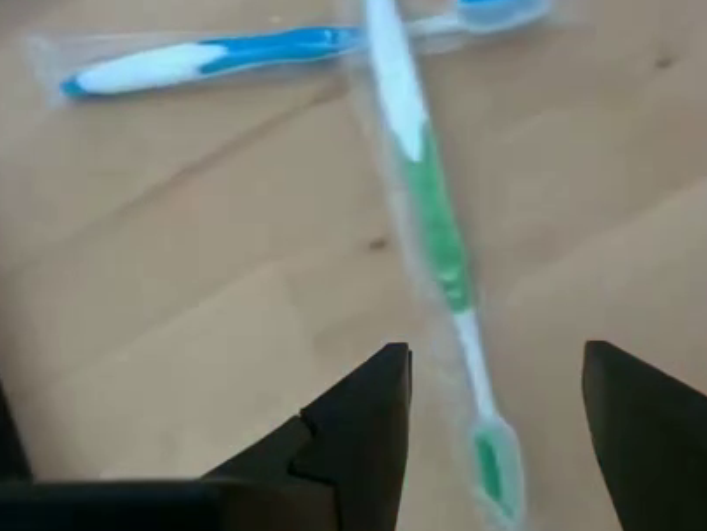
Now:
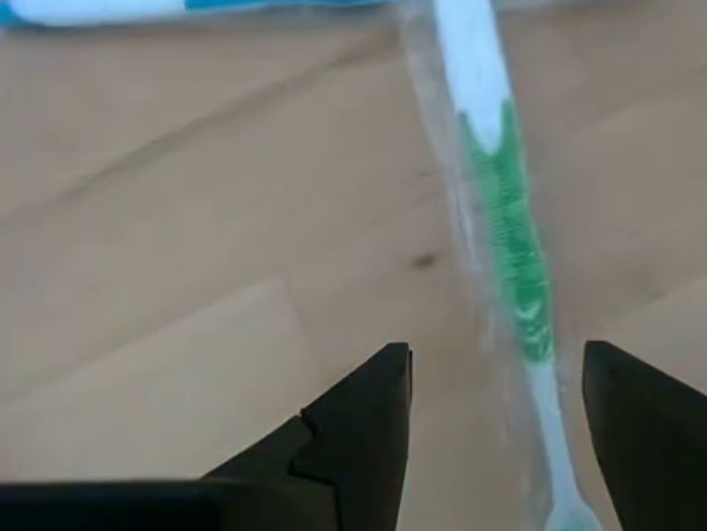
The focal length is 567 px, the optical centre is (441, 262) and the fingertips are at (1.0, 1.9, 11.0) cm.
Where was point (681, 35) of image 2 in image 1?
[562, 62]
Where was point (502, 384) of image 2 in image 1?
[432, 329]
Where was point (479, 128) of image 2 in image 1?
[406, 143]
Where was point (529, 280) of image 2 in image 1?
[449, 252]
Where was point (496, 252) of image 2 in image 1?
[423, 233]
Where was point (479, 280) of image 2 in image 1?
[410, 255]
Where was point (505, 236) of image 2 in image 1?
[429, 221]
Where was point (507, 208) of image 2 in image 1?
[430, 200]
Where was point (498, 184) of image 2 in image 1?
[422, 183]
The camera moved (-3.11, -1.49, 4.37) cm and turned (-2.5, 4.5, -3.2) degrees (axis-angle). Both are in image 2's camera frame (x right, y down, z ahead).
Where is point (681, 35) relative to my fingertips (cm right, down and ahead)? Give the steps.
Match in image 1: (562, 62)
Lens distortion: small
Without the rotation = (562, 62) rotated by (2.5, -4.5, 3.2) degrees = (529, 43)
Parallax in x = 529 - 681 = -152 px
Pixels from centre = 529 - 441 = 88 px
Depth = (focal length · move right - pixels from centre · move ahead) / parallax = (567 · (-3.11) - 88 · 4.37) / (-152) = (-1763.37 - 384.56) / (-152) = -2147.93 / (-152) = 14.1 cm
Right of the camera = (x - centre x) · depth / focal length = (681 - 441) · 14.1 / 567 = 6.0 cm
Down from the camera = (y - centre y) · depth / focal length = (35 - 262) · 14.1 / 567 = -5.6 cm
From the fingertips = (right, down, depth) - fingertips = (6.0, -5.6, 14.1) - (1.0, 1.9, 11.0) = (5.0, -7.5, 3.1) cm
Between the fingers? no
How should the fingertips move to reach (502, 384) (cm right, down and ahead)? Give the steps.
Match in image 1: (432, 329)
Lens distortion: small
Without the rotation = (432, 329) rotated by (2.5, -4.5, 3.2) degrees = (384, 302)
Parallax in x = 384 - 502 = -118 px
Pixels from centre = 384 - 441 = -57 px
Depth = (focal length · move right - pixels from centre · move ahead) / parallax = (567 · (-3.11) - (-57) · 4.37) / (-118) = (-1763.37 - (-249.09)) / (-118) = -1514.28 / (-118) = 12.8 cm
Right of the camera = (x - centre x) · depth / focal length = (502 - 441) · 12.8 / 567 = 1.4 cm
Down from the camera = (y - centre y) · depth / focal length = (384 - 262) · 12.8 / 567 = 2.8 cm
From the fingertips = (right, down, depth) - fingertips = (1.4, 2.8, 12.8) - (1.0, 1.9, 11.0) = (0.4, 0.9, 1.8) cm
Between the fingers? maybe
